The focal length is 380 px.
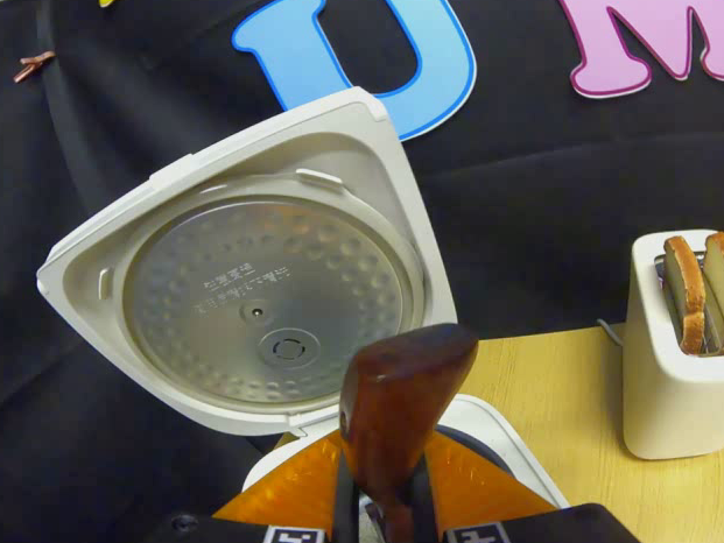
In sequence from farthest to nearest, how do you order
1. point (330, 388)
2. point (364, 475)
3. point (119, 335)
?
point (330, 388), point (119, 335), point (364, 475)

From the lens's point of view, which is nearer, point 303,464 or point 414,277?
point 303,464

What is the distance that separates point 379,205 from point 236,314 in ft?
0.367

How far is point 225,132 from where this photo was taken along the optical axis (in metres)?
0.507

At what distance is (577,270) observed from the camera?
523 millimetres

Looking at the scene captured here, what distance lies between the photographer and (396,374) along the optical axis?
82mm

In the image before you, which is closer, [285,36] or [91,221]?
[91,221]

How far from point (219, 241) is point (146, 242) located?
0.042 metres

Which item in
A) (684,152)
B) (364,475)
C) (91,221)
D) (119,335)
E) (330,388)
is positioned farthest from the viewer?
(684,152)

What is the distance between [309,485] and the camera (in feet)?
0.311

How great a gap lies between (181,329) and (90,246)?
3.24 inches

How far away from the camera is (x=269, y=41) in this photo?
0.421 metres

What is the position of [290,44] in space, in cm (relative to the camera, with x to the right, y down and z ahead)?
(-10.2, -35.1, 42.2)

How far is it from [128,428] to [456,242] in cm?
89.2

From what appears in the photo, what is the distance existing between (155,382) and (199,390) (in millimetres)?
34

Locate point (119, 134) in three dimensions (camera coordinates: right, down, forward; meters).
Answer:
(-0.436, -0.270, 0.525)

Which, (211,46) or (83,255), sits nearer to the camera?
(83,255)

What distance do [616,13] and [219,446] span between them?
1297mm

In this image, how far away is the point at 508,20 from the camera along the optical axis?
13.43 inches

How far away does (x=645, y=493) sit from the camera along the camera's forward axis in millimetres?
219

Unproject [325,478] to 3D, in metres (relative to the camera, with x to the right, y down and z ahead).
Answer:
(-0.012, 0.072, 0.099)

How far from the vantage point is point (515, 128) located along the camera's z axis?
42.6 centimetres

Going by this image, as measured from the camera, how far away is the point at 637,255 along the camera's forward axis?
0.301 metres
